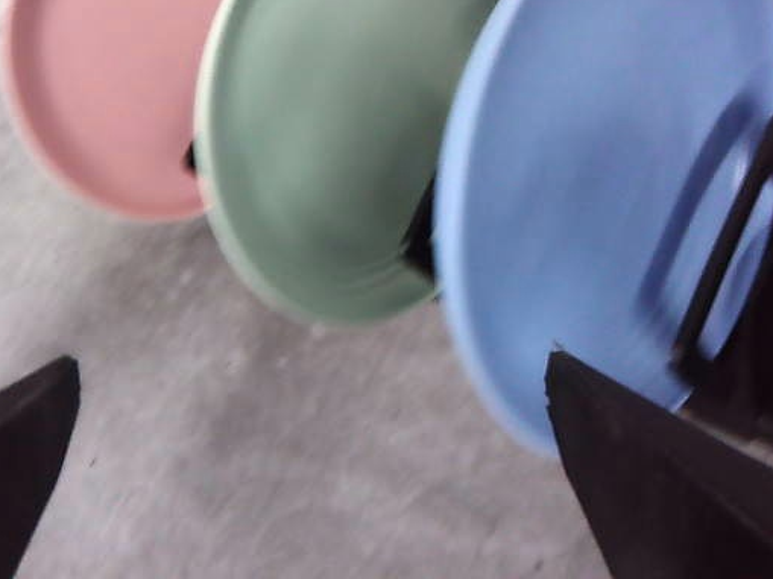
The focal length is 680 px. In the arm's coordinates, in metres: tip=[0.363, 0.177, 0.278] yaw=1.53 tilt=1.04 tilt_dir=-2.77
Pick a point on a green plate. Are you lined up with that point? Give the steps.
Green plate: at (350, 20)
Spot straight below the gripper: (622, 525)
Offset right in the image ≈ -0.045 m
Offset up in the image ≈ 0.200 m
Image right, in the arm's axes = (cos(yaw), sin(yaw)) = (cos(1.53), sin(1.53)) = (0.041, 0.999)
Image up, in the arm's axes = (-sin(yaw), cos(yaw)) = (-0.999, 0.041)
Move = offset right × image right + offset up × image up = -0.045 × (0.041, 0.999) + 0.200 × (-0.999, 0.041) = (-0.202, -0.037) m
New position = tip + move = (0.363, 0.177) + (-0.202, -0.037) = (0.161, 0.140) m
Length of the move = √((-0.202)² + (-0.037)²) = 0.205 m
Lined up (within 0.02 m)? 0.205 ≥ 0.02, so no
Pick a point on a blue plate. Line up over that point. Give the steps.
Blue plate: at (620, 93)
Spot straight below the gripper: (622, 525)
Offset right in the image ≈ 0.052 m
Offset up in the image ≈ 0.136 m
Image right, in the arm's axes = (cos(yaw), sin(yaw)) = (cos(1.53), sin(1.53)) = (0.041, 0.999)
Image up, in the arm's axes = (-sin(yaw), cos(yaw)) = (-0.999, 0.041)
Move = offset right × image right + offset up × image up = 0.052 × (0.041, 0.999) + 0.136 × (-0.999, 0.041) = (-0.134, 0.058) m
New position = tip + move = (0.363, 0.177) + (-0.134, 0.058) = (0.229, 0.235) m
Length of the move = √((-0.134)² + 0.058²) = 0.146 m
Lined up before the move (within 0.02 m)? 0.146 ≥ 0.02, so no
